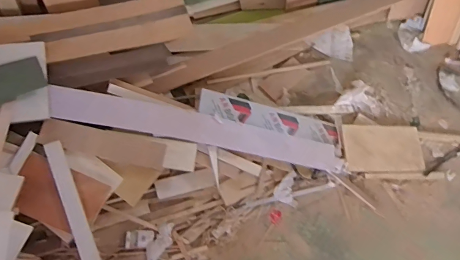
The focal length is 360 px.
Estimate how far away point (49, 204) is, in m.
1.23
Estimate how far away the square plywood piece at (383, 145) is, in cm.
166.4
